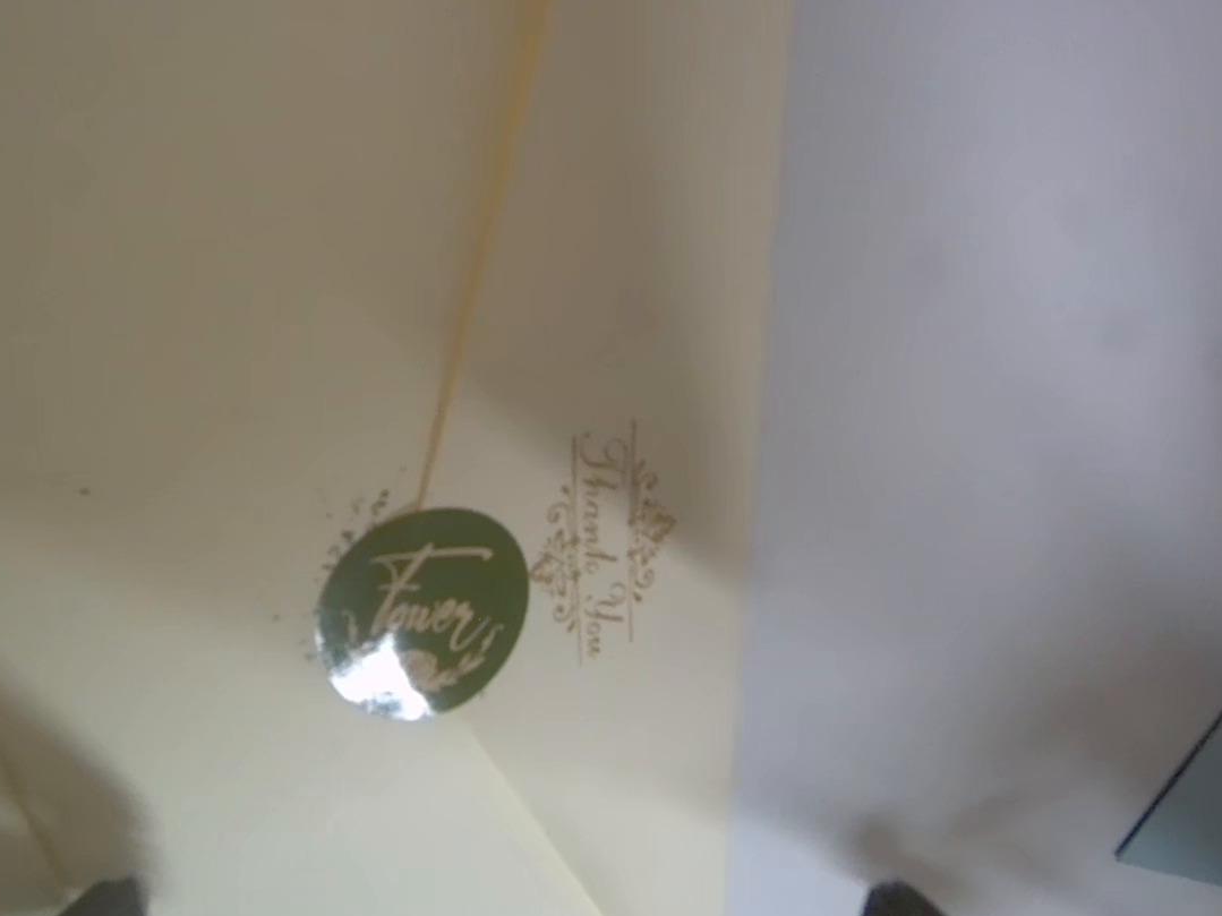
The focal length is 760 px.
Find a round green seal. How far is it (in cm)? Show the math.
Position in the image: (428, 589)
Endpoints: (371, 711), (471, 510)
Size in the image = √((471 − 371)² + (711 − 510)²) = 225 px
Actual size ≈ 3.2 cm
Depth = focal length × actual size / size in the image = 760 × 3.2 / 225 = 10.8 cm
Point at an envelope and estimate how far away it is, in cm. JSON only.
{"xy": [88, 126], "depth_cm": 7.0}
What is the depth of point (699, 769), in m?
0.145
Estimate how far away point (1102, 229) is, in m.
0.124
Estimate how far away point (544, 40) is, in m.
0.082
